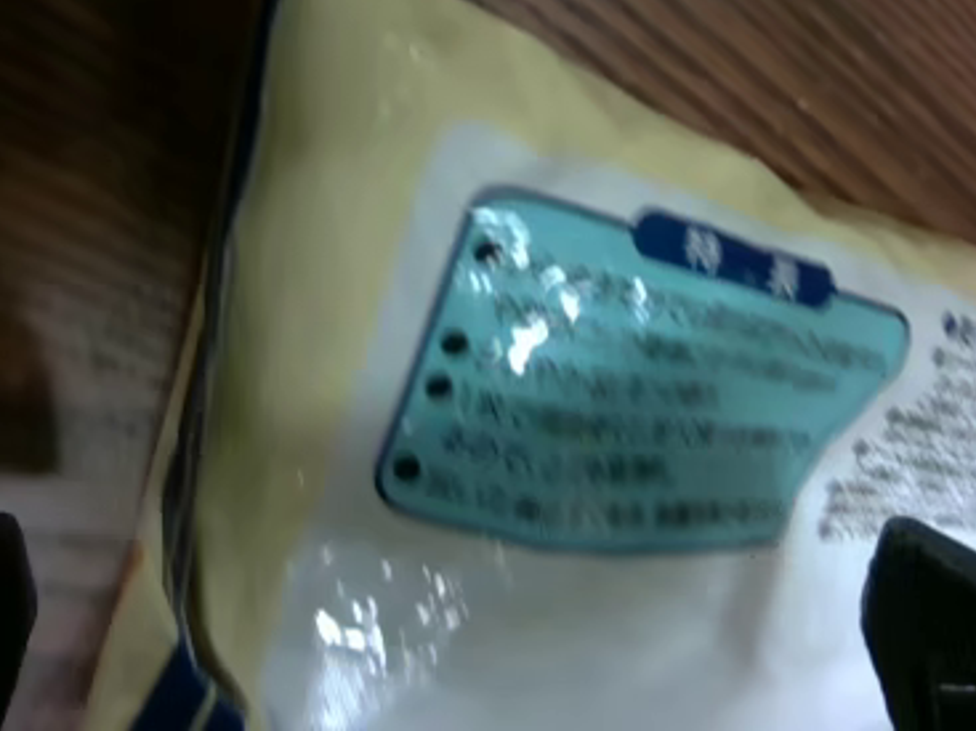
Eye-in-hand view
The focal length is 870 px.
Operator: Compared with the jaws, is the packet on the left or the right?
Robot: From what I can see, right.
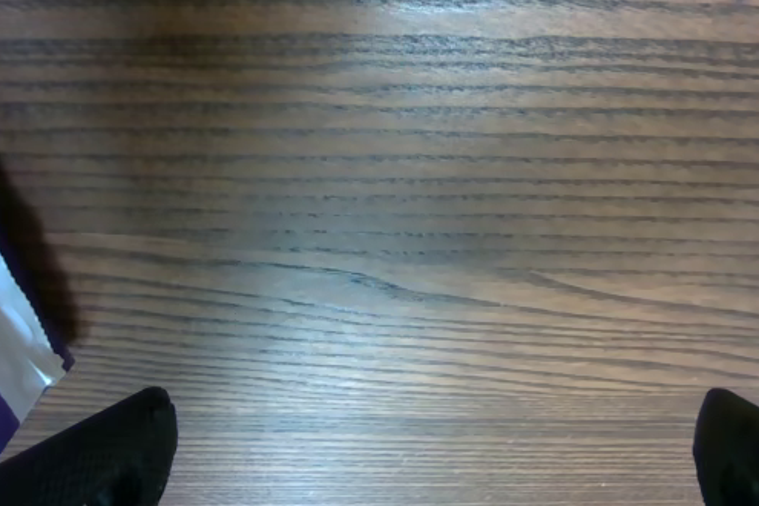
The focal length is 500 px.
Operator: Compared with the jaws, is the purple packet on the left or the right?
Robot: From what I can see, left.
